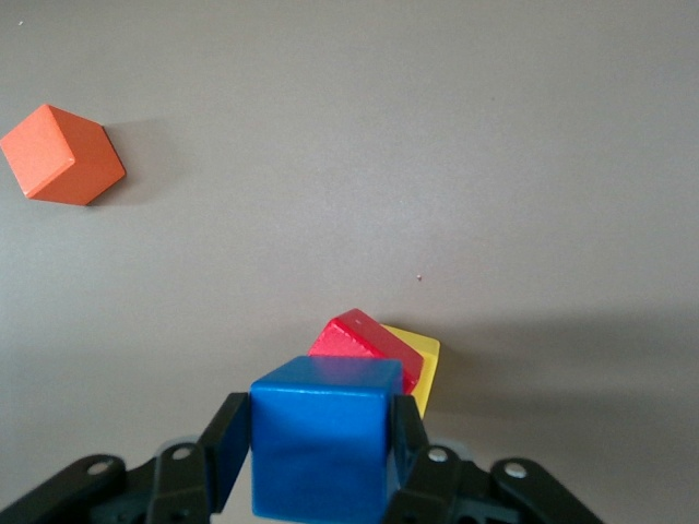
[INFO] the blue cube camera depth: 14 centimeters
